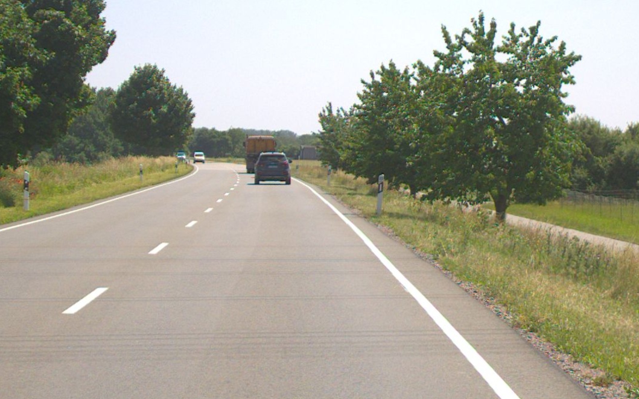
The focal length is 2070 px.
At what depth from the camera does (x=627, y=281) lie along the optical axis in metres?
25.0

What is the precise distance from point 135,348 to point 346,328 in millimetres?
2536

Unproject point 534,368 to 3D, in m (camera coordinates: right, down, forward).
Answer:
(1.54, 1.21, 14.84)

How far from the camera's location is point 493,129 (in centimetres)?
5212

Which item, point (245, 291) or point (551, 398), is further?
point (245, 291)

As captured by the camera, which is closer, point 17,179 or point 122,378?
point 122,378

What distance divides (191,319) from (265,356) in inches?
138

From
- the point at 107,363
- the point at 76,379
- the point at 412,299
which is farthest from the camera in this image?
the point at 412,299

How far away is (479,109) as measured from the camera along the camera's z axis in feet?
178

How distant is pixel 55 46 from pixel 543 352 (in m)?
44.9

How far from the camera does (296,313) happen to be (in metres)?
19.9

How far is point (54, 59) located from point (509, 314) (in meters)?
41.0

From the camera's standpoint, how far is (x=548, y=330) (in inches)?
723

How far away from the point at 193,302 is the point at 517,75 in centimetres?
3144

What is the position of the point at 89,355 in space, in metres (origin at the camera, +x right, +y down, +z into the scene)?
(-1.74, 1.18, 15.64)

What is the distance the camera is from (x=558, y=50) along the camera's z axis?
52.9m

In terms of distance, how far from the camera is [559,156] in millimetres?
51042

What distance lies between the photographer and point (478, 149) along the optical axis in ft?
174

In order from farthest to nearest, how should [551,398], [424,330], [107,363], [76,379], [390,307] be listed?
[390,307], [424,330], [107,363], [76,379], [551,398]

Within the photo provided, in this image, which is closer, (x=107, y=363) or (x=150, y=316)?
(x=107, y=363)

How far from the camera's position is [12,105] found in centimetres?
5795

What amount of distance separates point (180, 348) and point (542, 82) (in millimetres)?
39842

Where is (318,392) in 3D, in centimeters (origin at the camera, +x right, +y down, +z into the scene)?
(-1, 123, 1333)
